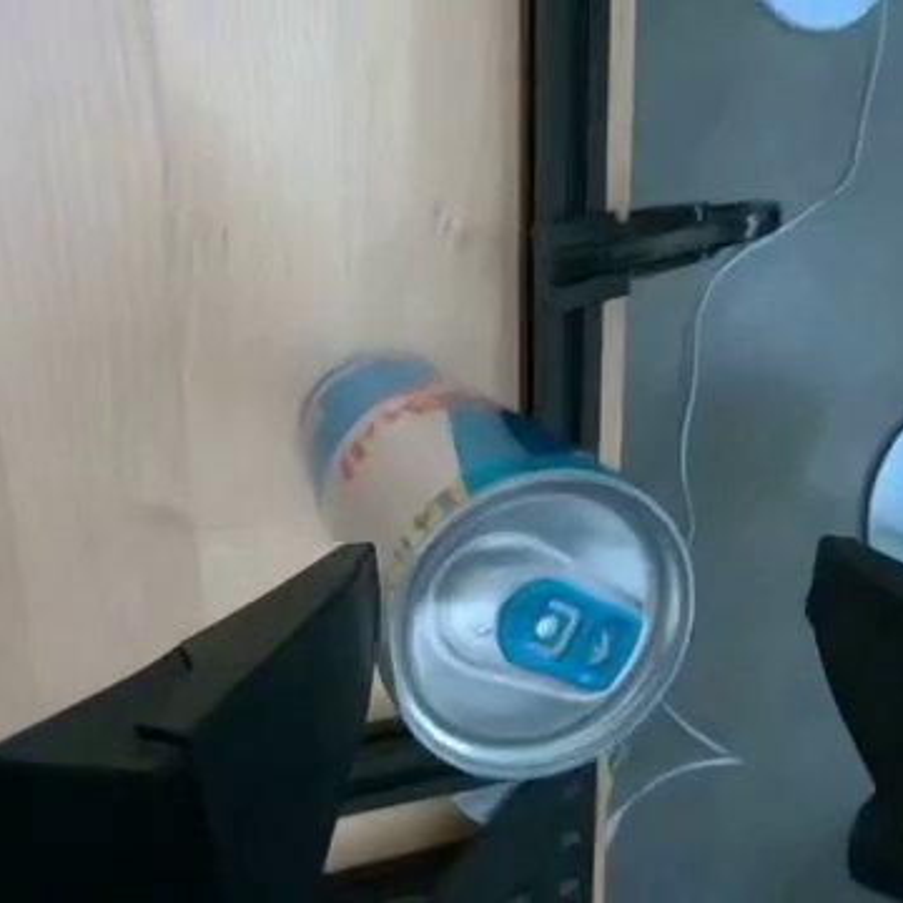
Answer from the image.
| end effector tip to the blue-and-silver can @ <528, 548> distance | 3 cm. |
